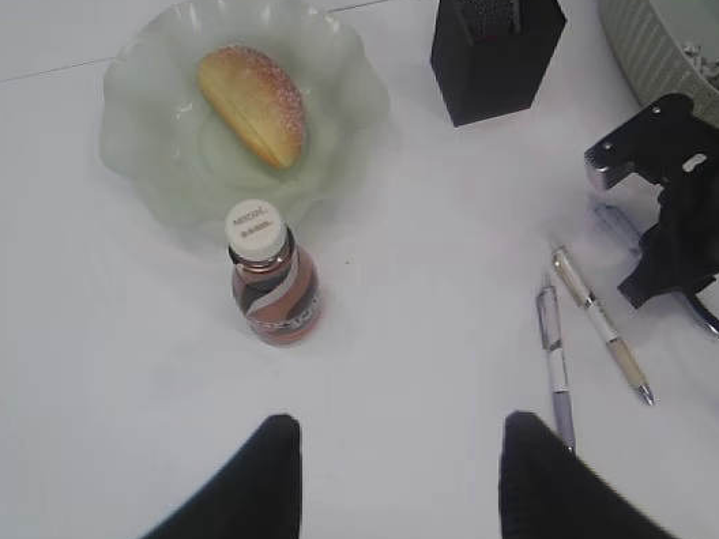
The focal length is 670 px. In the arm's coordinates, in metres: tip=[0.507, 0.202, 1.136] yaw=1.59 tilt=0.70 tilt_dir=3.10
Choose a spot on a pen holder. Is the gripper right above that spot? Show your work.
Pen holder: at (471, 68)
Going straight down, the gripper lands at: (367, 502)
Offset right in the image ≈ 0.070 m
Offset up in the image ≈ 0.309 m
Image right, in the arm's axes = (cos(yaw), sin(yaw)) = (cos(1.59), sin(1.59)) = (-0.019, 1.000)
Image up, in the arm's axes = (-sin(yaw), cos(yaw)) = (-1.000, -0.019)
Move = offset right × image right + offset up × image up = 0.070 × (-0.019, 1.000) + 0.309 × (-1.000, -0.019) = (-0.310, 0.064) m
Goal = tip + move = (0.507, 0.202) + (-0.310, 0.064) = (0.197, 0.266) m
Length of the move = √((-0.310)² + 0.064²) = 0.317 m
Lined up (within 0.02 m)? 0.317 ≥ 0.02, so no
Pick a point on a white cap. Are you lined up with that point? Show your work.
White cap: at (253, 225)
Going straight down, the gripper lands at: (367, 502)
Offset right in the image ≈ -0.067 m
Offset up in the image ≈ 0.140 m
Image right, in the arm's axes = (cos(yaw), sin(yaw)) = (cos(1.59), sin(1.59)) = (-0.019, 1.000)
Image up, in the arm's axes = (-sin(yaw), cos(yaw)) = (-1.000, -0.019)
Move = offset right × image right + offset up × image up = -0.067 × (-0.019, 1.000) + 0.140 × (-1.000, -0.019) = (-0.139, -0.070) m
Goal = tip + move = (0.507, 0.202) + (-0.139, -0.070) = (0.368, 0.132) m
Length of the move = √((-0.139)² + (-0.070)²) = 0.156 m
Lined up (within 0.02 m)? 0.156 ≥ 0.02, so no
